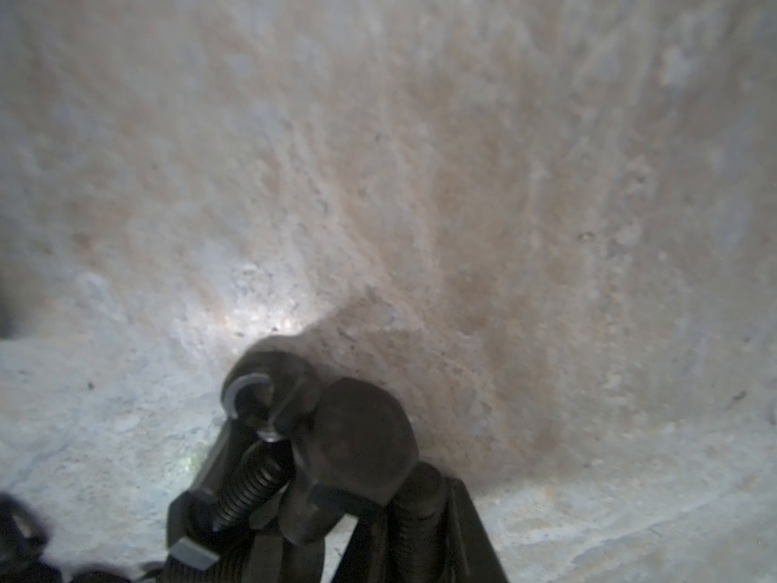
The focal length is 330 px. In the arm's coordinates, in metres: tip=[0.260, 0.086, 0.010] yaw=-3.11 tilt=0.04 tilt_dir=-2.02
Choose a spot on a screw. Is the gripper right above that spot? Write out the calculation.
Screw: at (419, 539)
Spot straight below the gripper: (422, 492)
Offset right in the image ≈ -0.002 m
Offset up in the image ≈ 0.008 m, ignoring height (the point only appears below the landing spot because of the viewpoint)
Image right, in the arm's axes = (cos(yaw), sin(yaw)) = (cos(-3.11), sin(-3.11)) = (-1.000, -0.032)
Image up, in the arm's axes = (-sin(yaw), cos(yaw)) = (0.032, -1.000)
Move = offset right * image right + offset up * image up = -0.002 * (-1.000, -0.032) + 0.008 * (0.032, -1.000) = (0.002, -0.008) m
Target = tip + move = (0.260, 0.086) + (0.002, -0.008) = (0.262, 0.078) m
Distance to move = sqrt(0.002^2 + (-0.008)^2) = 0.008 m
Lined up (within 0.02 m)? 0.008 < 0.02, so yes
